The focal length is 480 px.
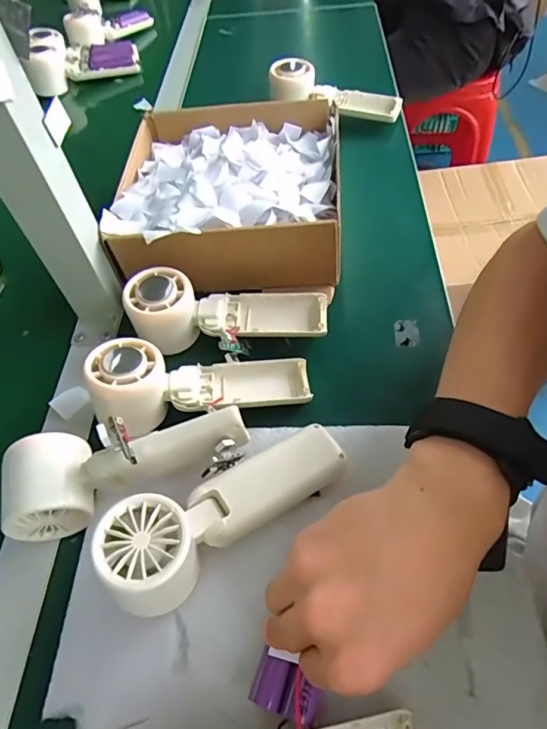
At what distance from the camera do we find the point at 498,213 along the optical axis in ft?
3.639

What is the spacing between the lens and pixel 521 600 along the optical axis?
0.919 ft

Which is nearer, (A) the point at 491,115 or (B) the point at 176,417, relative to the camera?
(B) the point at 176,417

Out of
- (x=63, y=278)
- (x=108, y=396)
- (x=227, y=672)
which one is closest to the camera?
(x=227, y=672)

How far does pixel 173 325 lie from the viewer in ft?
1.277

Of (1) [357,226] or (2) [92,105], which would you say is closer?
(1) [357,226]

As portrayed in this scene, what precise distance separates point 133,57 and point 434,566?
0.858 m

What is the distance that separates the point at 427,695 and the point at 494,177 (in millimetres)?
1192

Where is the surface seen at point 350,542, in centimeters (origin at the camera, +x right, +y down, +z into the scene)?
(3.3, 7.7, 20.6)

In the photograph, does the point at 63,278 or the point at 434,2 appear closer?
the point at 63,278

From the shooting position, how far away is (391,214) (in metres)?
0.488

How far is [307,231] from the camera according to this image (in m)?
0.393

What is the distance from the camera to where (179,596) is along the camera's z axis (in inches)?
11.37

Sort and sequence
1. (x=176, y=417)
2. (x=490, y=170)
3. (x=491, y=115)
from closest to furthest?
(x=176, y=417) < (x=490, y=170) < (x=491, y=115)

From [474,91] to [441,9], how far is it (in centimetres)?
23.4

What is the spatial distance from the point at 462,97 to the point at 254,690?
54.67 inches

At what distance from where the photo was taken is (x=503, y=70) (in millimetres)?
1195

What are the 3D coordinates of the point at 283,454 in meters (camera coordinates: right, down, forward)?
(0.007, 0.061, 0.322)

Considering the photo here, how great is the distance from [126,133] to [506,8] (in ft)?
2.942

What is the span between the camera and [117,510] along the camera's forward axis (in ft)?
0.894

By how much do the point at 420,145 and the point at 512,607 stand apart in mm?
1745

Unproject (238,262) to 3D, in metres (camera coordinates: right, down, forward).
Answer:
(-0.031, -0.091, 0.425)

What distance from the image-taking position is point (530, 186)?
3.769 ft
